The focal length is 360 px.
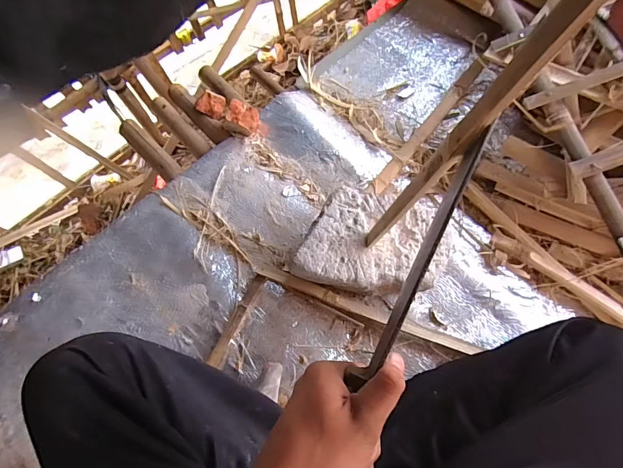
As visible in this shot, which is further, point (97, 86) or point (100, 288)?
point (97, 86)

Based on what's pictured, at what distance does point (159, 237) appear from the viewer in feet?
2.096

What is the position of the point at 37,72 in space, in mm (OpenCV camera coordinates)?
(-582, -344, 759)

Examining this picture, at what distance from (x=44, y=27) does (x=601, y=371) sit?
43.30 inches

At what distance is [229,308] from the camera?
1.917ft

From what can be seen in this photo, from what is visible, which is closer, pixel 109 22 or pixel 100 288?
pixel 100 288

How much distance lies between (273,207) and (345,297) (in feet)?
0.692

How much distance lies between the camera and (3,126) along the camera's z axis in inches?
32.95

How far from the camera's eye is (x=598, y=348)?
0.397 metres

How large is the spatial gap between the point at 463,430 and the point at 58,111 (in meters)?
1.210

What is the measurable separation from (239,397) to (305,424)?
221 millimetres

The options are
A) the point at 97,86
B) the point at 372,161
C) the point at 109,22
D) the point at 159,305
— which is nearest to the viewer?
the point at 159,305

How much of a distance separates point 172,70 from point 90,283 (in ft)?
7.408

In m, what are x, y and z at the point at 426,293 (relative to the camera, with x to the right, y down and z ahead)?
(0.189, 0.098, 0.587)

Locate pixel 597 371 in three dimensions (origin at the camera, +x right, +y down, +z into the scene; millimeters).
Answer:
(313, 151, 391)

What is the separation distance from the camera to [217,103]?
29.78 inches

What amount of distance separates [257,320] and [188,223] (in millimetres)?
223

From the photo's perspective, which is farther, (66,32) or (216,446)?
(66,32)

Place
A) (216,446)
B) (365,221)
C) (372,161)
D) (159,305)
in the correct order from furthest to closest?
(372,161)
(159,305)
(365,221)
(216,446)

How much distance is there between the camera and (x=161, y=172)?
2.378 feet

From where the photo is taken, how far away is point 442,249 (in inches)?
20.77

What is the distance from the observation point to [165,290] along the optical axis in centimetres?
60.4

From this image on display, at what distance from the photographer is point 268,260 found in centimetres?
62.5
